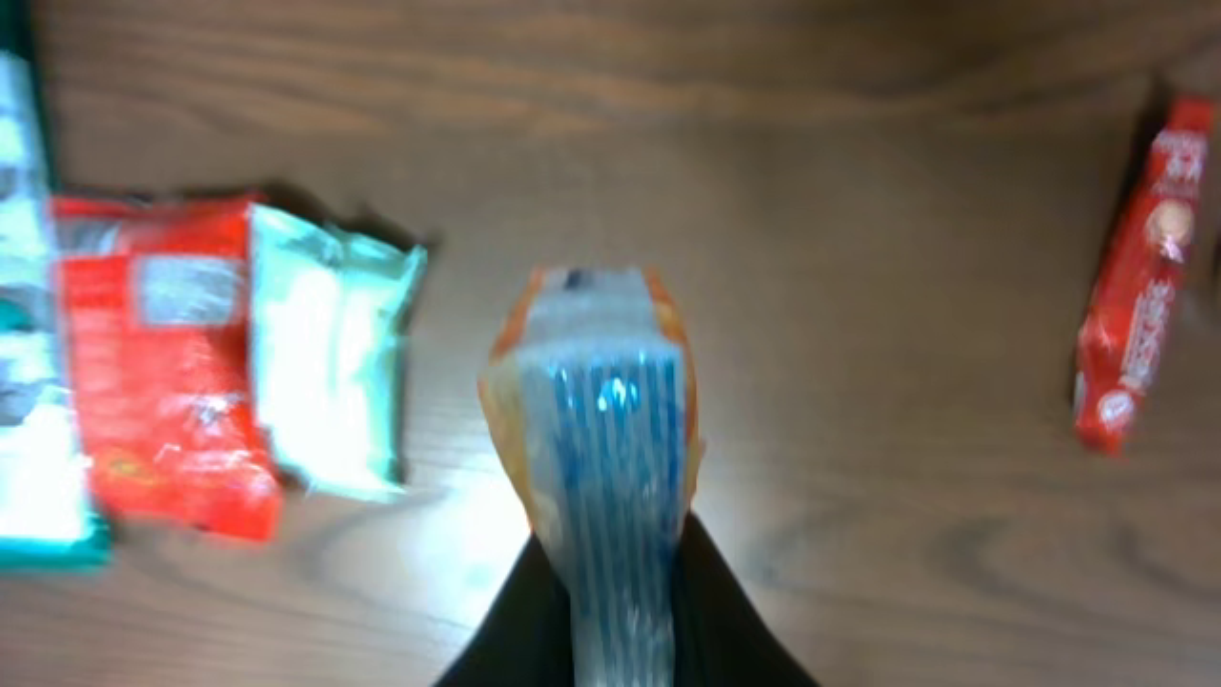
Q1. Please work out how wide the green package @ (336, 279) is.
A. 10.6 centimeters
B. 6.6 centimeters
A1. B

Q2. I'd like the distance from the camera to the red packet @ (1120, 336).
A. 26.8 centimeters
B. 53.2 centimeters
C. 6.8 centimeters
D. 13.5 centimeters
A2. A

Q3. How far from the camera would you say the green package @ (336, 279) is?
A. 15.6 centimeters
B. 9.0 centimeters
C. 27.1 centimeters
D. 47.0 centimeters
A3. C

